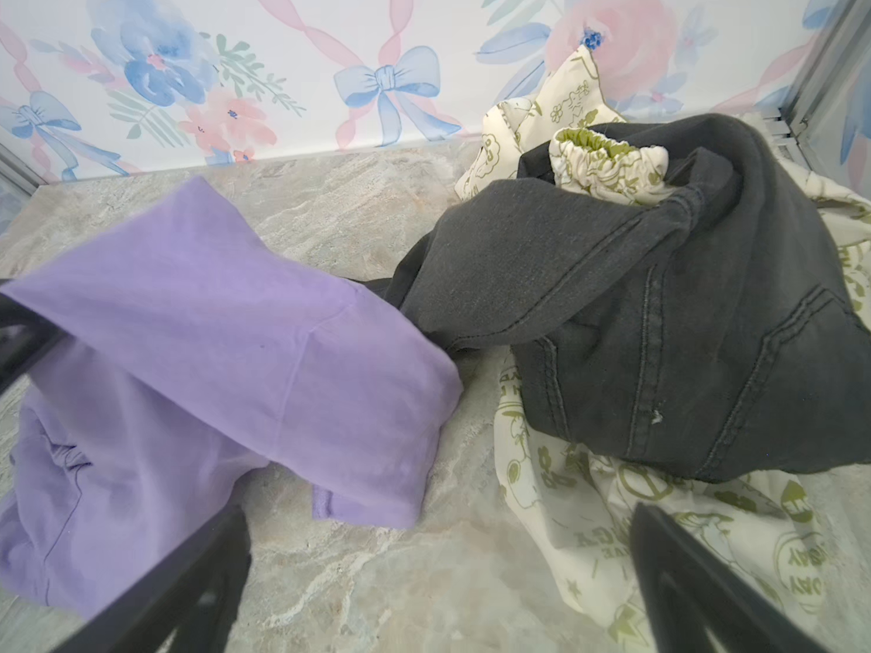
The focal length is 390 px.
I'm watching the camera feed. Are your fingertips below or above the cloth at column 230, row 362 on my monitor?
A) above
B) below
B) below
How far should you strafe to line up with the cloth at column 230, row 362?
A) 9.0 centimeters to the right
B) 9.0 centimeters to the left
B) 9.0 centimeters to the left
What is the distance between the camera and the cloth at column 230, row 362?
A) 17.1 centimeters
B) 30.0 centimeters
A) 17.1 centimeters
